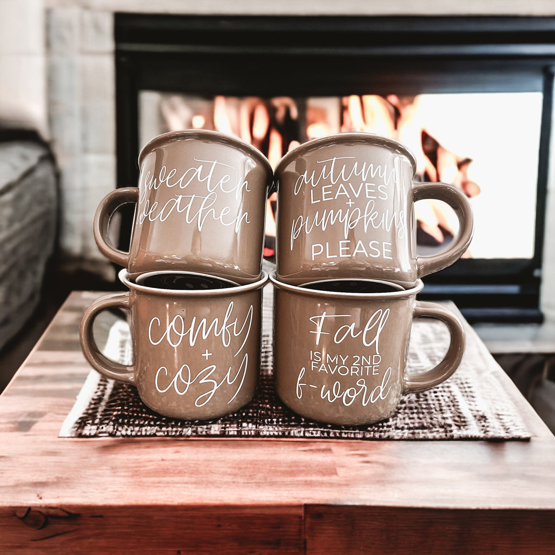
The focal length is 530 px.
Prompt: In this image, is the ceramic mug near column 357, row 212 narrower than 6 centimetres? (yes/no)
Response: no

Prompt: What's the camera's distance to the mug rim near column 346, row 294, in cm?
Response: 31.5 centimetres

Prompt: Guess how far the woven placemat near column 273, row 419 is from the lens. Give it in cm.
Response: 34.8 centimetres

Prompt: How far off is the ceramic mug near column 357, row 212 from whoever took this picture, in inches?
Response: 12.5 inches

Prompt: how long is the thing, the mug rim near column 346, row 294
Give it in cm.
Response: 8.8 centimetres

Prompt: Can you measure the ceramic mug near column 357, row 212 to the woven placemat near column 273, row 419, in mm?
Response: 144 millimetres

